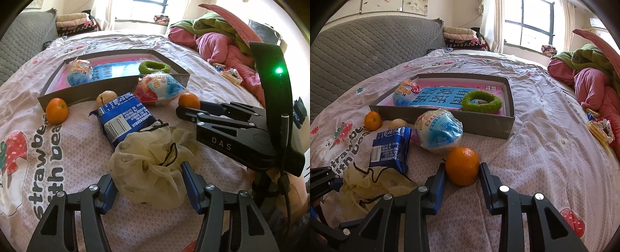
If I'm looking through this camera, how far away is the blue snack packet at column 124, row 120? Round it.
approx. 5 inches
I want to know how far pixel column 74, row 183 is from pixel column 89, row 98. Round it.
approx. 5 inches
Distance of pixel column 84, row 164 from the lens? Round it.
approx. 5 inches
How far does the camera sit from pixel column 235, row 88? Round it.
approx. 13 inches
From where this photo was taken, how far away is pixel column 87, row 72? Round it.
approx. 7 inches
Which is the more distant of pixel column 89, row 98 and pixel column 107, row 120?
pixel column 89, row 98
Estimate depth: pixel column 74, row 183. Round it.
approx. 4 inches
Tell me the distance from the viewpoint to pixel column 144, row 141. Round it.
approx. 4 inches
